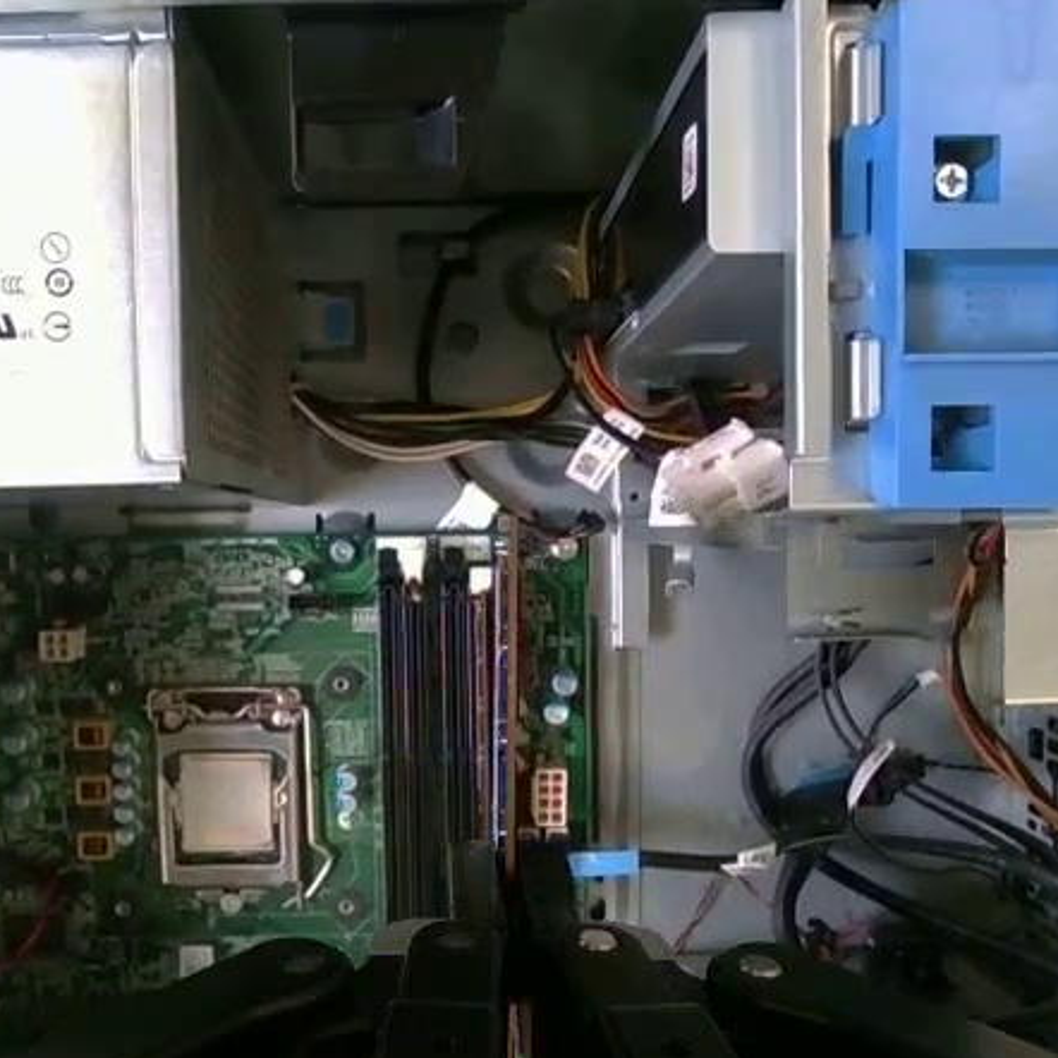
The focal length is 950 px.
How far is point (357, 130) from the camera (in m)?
0.165
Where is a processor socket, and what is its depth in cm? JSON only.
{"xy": [230, 743], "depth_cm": 30.9}
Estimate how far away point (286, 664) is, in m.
0.311
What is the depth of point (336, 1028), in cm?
10.6
